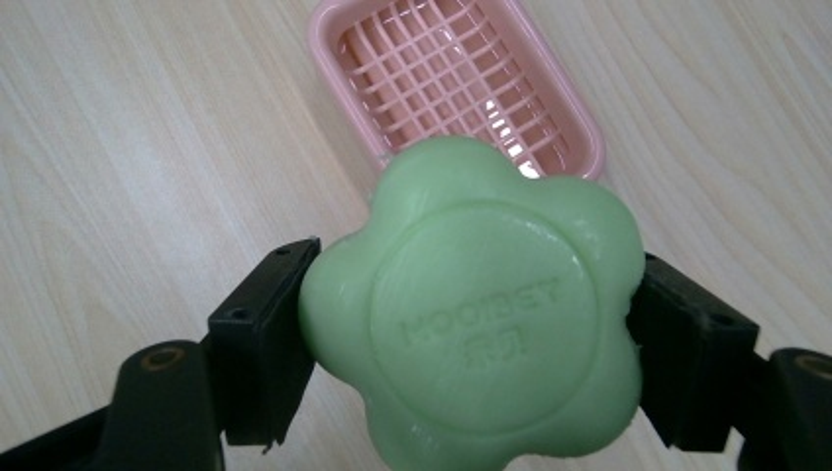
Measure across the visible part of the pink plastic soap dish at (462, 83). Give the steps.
Physical span ~ 9.8 cm
Edges: (332, 89), (572, 89)
Span in pixels = 572 - 332 = 240 px
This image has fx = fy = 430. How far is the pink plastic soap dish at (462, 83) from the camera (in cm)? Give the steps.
Distance from the camera = focal length * physical span / span in pixels = 430 * 9.8 / 240 = 17.6 cm
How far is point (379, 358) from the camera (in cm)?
6.8
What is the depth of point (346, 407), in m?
0.192
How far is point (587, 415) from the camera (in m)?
0.070
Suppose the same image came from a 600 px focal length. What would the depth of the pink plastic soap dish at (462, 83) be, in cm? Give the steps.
Distance from the camera = focal length * physical span / span in pixels = 600 * 9.8 / 240 = 24.5 cm
